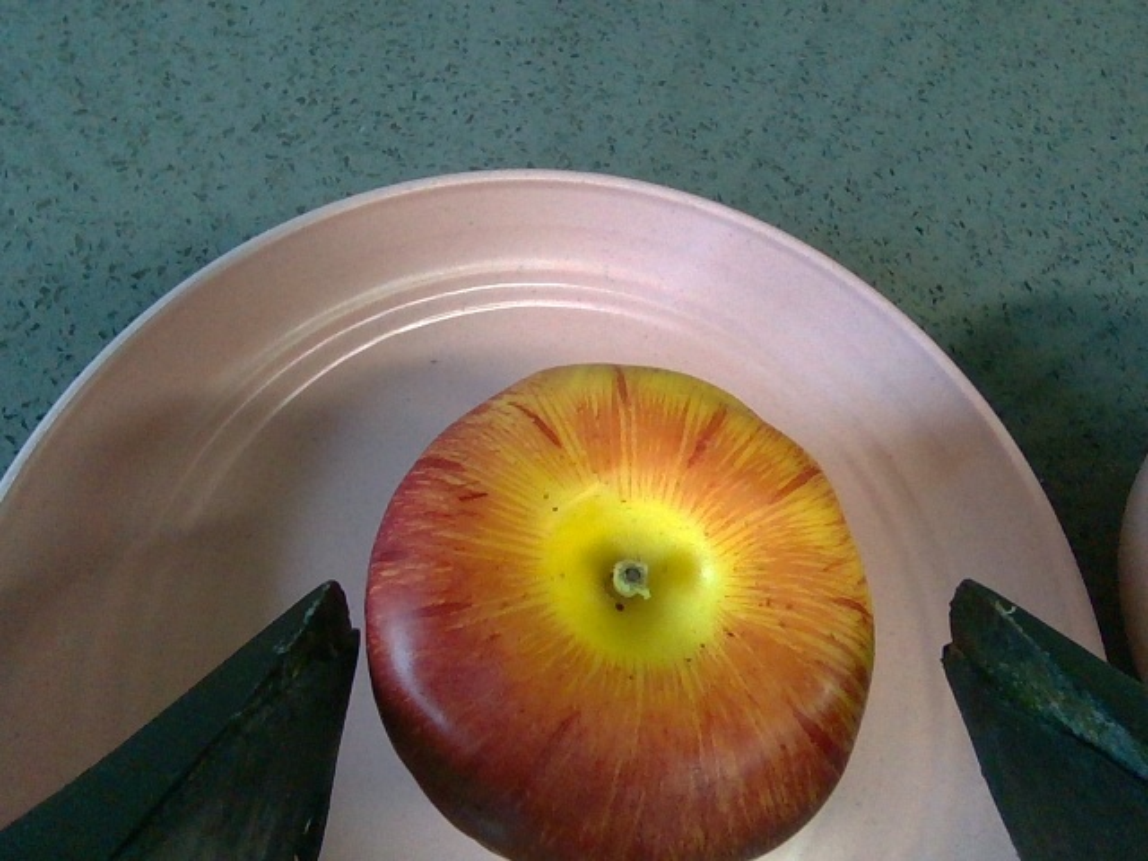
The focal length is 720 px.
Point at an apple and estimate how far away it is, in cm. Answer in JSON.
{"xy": [619, 610], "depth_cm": 8.2}
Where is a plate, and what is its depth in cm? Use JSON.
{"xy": [217, 467], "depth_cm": 14.0}
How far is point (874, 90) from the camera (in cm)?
23.1
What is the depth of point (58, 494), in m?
0.119
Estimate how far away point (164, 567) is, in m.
0.130
